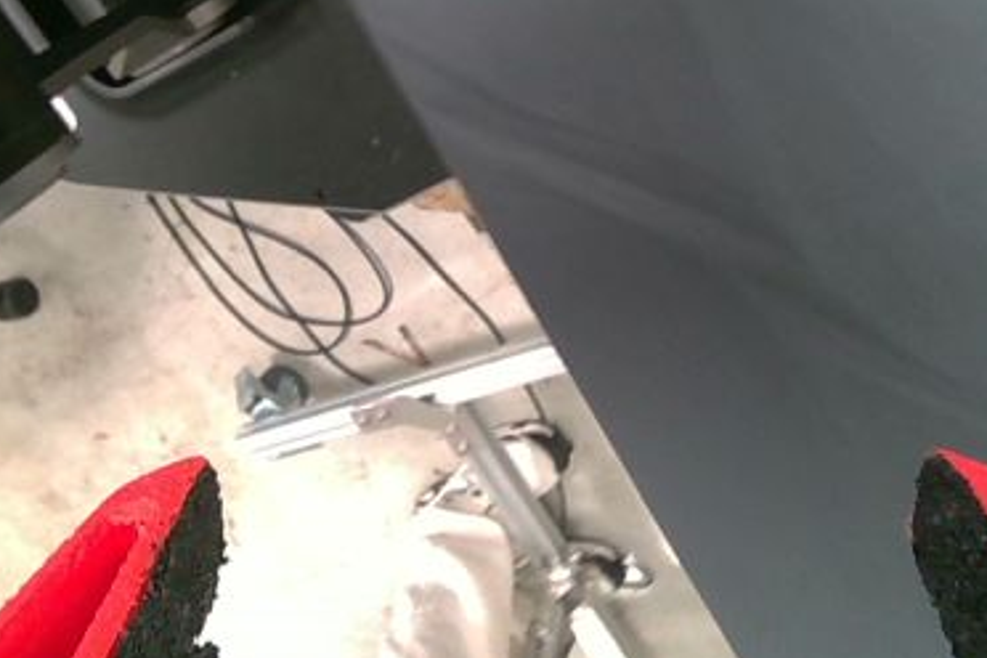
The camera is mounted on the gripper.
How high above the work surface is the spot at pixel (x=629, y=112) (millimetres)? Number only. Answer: 0
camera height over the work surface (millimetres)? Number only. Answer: 211
